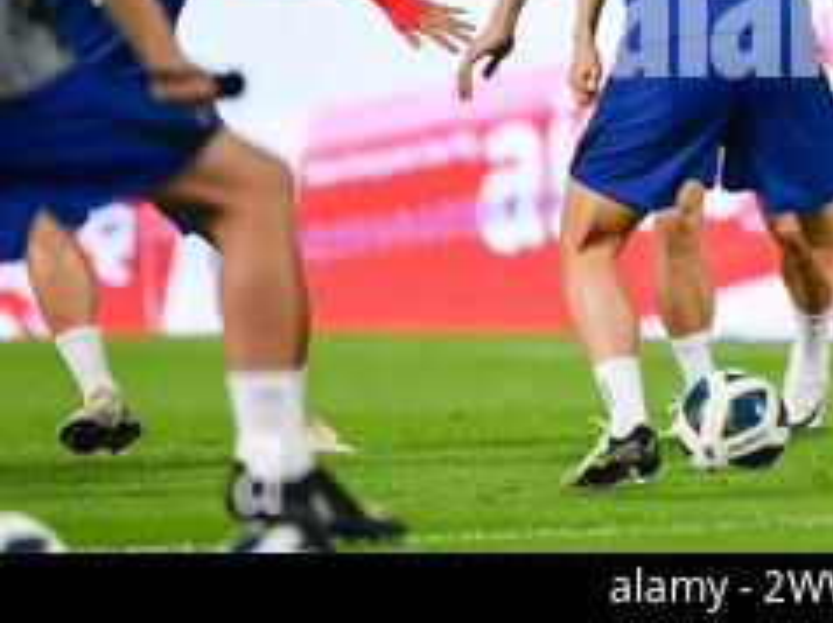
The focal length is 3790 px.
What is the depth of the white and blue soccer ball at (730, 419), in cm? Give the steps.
Endpoints: (671, 429), (789, 429)
Actual size ≈ 27.9 cm
Apparent size = 789 − 671 = 118 px
Depth = focal length × actual size ÷ apparent size = 3790 × 27.9 ÷ 118 = 896.1 cm
